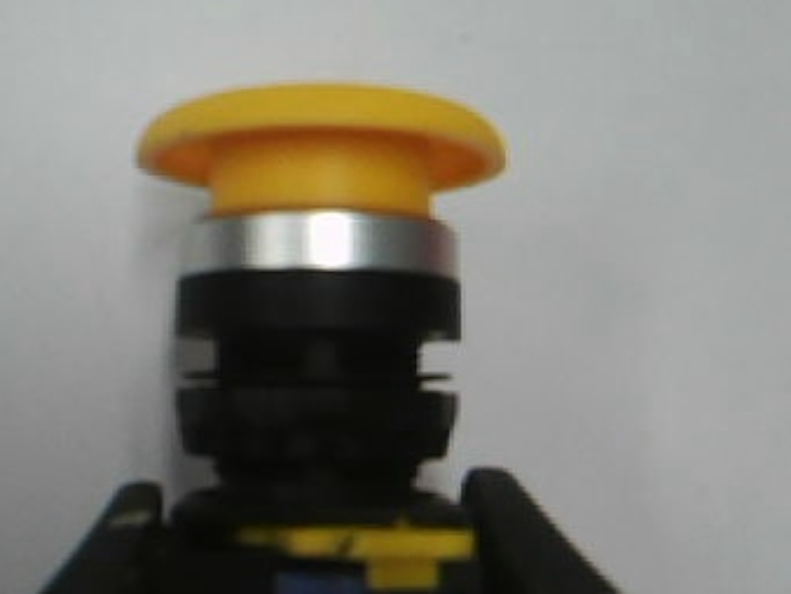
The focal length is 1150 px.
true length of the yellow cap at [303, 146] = 3.6 cm
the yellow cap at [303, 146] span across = 1.1 cm
